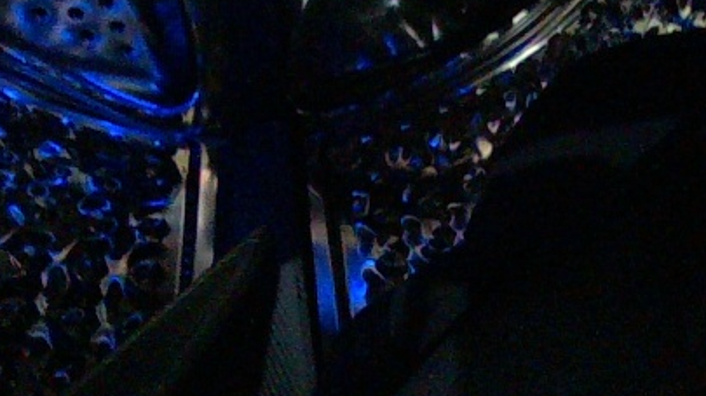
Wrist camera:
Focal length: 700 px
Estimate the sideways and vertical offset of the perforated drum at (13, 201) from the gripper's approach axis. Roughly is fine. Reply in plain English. In the end effector's frame, pointing the fingers straight at the perforated drum at (13, 201) calls for a shift of 23 centimetres to the left and 15 centimetres down.
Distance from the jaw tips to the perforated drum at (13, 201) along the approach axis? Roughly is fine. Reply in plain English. The forward distance from the fingertips along the tool axis to the perforated drum at (13, 201) is 22 centimetres.
